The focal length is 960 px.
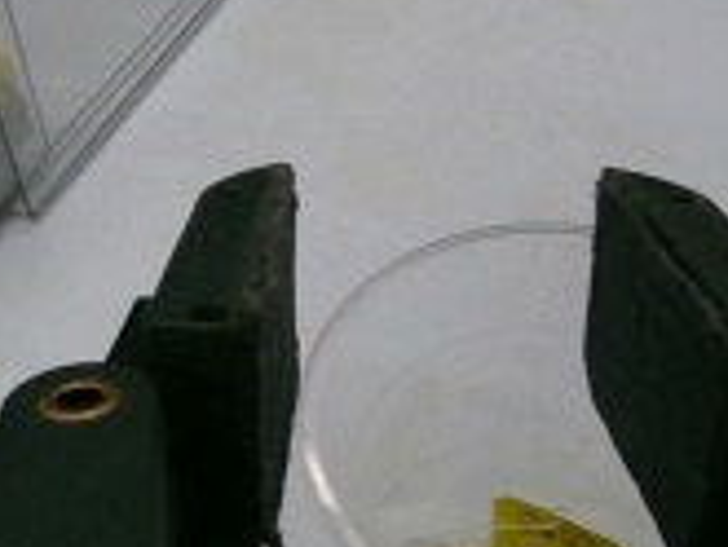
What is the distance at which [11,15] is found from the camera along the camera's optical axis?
0.26m

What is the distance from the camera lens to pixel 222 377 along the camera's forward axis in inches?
2.90

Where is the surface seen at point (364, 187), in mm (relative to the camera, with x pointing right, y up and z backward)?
(0, 27, -302)

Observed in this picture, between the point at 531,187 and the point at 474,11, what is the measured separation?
10.6cm

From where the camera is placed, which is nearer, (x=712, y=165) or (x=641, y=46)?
(x=712, y=165)

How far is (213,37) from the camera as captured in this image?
14.35 inches

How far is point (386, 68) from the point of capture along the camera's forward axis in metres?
0.35

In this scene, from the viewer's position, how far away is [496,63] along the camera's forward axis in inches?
13.75

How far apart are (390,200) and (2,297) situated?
11.7 cm

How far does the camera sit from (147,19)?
1.076ft

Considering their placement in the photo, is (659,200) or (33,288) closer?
(659,200)

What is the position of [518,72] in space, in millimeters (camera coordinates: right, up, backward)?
(56, 73, -345)

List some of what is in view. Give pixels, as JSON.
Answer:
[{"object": "clear plastic cup", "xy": [469, 346]}]

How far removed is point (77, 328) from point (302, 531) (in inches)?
3.51

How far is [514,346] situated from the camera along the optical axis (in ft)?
0.58

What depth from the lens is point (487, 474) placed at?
19.2cm

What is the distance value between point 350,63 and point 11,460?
0.985 feet

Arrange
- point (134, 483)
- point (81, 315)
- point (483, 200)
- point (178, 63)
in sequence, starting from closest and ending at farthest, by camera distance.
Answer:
point (134, 483), point (81, 315), point (483, 200), point (178, 63)
